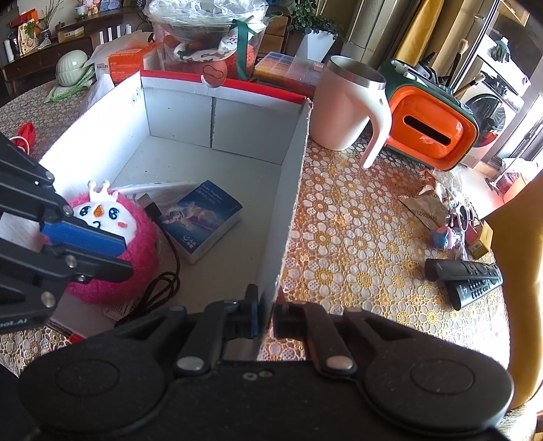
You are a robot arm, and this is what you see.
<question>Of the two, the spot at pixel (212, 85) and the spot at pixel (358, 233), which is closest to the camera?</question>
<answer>the spot at pixel (212, 85)</answer>
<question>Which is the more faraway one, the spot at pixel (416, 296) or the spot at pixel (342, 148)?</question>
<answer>the spot at pixel (342, 148)</answer>
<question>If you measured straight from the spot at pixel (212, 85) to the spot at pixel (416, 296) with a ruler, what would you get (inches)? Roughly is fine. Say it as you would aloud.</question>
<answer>thirteen inches</answer>
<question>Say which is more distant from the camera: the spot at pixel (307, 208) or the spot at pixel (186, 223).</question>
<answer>the spot at pixel (307, 208)</answer>
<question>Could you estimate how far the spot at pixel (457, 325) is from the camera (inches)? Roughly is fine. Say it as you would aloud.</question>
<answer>ten inches</answer>
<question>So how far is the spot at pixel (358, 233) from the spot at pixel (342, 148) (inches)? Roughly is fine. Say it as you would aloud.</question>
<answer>six inches</answer>
